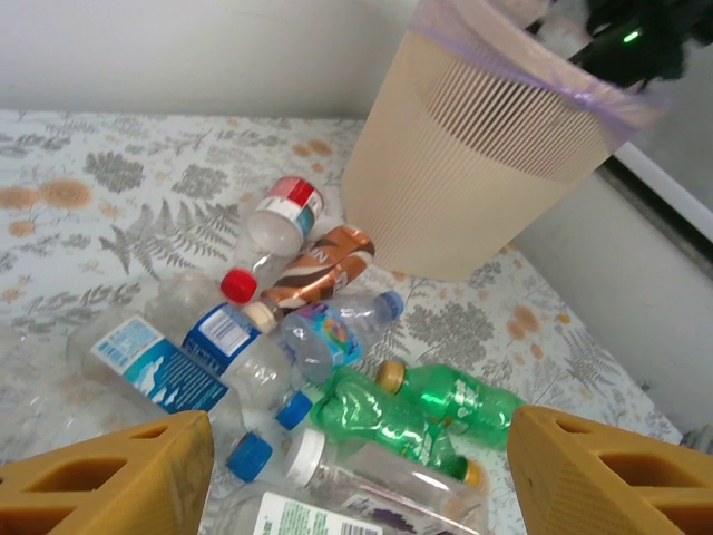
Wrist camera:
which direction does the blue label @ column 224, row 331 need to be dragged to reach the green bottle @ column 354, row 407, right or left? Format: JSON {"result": "right"}
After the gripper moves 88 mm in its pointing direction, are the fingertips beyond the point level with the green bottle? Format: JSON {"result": false}
